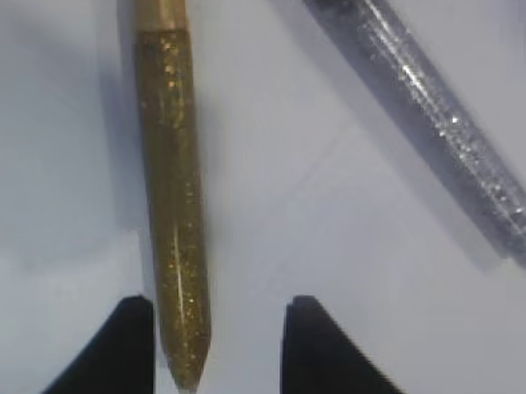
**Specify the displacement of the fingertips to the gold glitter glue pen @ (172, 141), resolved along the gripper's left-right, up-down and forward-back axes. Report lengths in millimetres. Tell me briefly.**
Should be 12 mm left, 22 mm up and 52 mm forward.

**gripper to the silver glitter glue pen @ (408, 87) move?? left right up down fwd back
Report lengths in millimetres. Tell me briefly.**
Move the gripper 49 mm right, 32 mm up and 67 mm forward.

